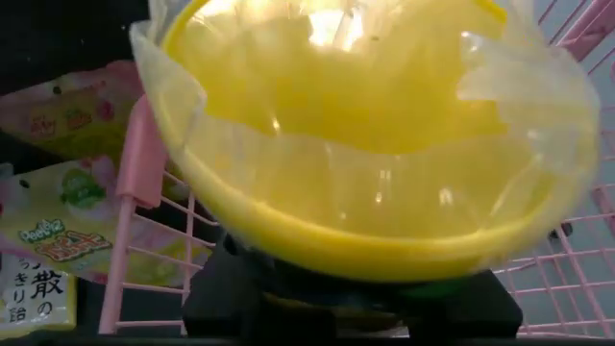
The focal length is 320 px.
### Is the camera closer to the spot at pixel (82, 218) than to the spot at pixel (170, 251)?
Yes

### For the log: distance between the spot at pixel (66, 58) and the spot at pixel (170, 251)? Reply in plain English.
Between the spot at pixel (66, 58) and the spot at pixel (170, 251), the distance is 20.1 centimetres.

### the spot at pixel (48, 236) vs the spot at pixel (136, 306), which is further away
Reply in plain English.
Ranking the spot at pixel (48, 236) and the spot at pixel (136, 306) by depth, the farther comes out as the spot at pixel (136, 306).

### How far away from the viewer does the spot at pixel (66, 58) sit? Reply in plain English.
From where the picture was taken, the spot at pixel (66, 58) is about 27.1 centimetres away.

